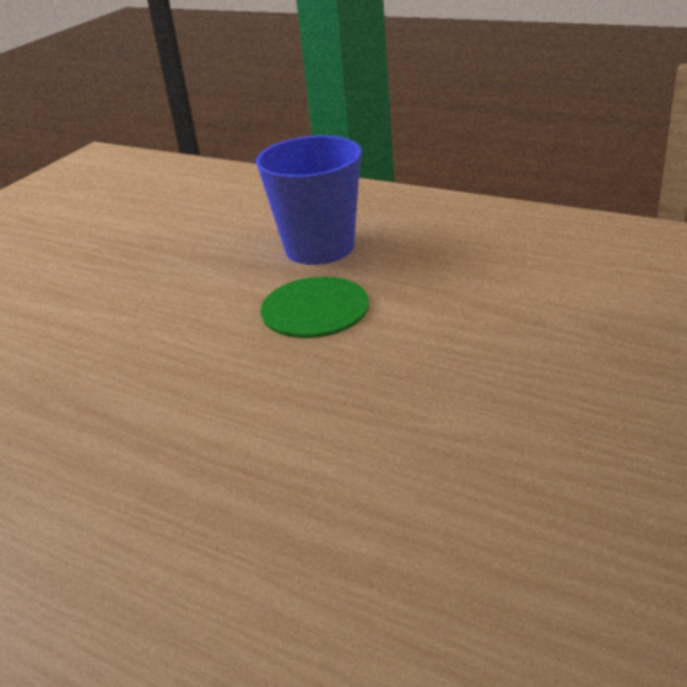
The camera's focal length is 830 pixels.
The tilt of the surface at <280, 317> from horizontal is 0°.
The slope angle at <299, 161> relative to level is 81°.
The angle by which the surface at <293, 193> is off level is 81°.
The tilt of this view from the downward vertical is 56°.
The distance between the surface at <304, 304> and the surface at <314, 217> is 3 in.
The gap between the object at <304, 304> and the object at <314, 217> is 1 in.
